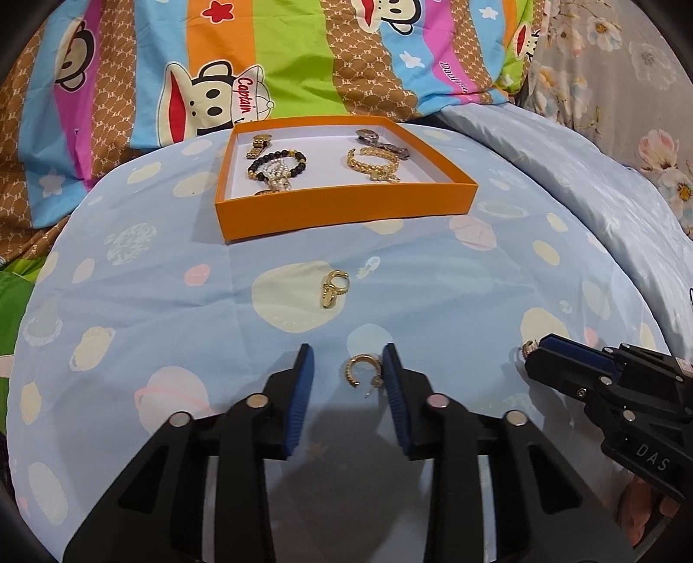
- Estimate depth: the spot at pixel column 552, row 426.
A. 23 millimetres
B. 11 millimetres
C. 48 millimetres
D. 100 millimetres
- D.
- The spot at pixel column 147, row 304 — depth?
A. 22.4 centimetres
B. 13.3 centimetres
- B.
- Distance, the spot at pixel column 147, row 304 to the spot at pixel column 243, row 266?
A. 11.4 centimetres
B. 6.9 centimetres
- B.
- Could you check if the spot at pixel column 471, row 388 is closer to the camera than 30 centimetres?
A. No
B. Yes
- B.
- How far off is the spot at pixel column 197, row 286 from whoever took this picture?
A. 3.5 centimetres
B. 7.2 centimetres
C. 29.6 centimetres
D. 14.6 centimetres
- D.
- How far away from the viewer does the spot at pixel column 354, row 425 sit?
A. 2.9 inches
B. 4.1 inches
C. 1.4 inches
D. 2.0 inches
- B.
